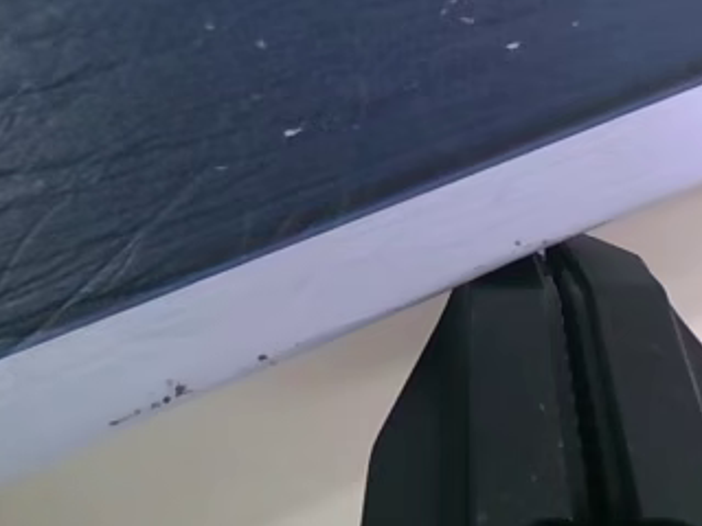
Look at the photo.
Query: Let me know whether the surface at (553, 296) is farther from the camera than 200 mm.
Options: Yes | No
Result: No
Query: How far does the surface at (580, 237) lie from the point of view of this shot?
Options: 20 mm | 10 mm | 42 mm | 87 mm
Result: 87 mm
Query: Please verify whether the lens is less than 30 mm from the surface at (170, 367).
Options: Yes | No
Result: No
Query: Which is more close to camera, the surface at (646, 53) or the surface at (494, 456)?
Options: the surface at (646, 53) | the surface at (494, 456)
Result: the surface at (494, 456)
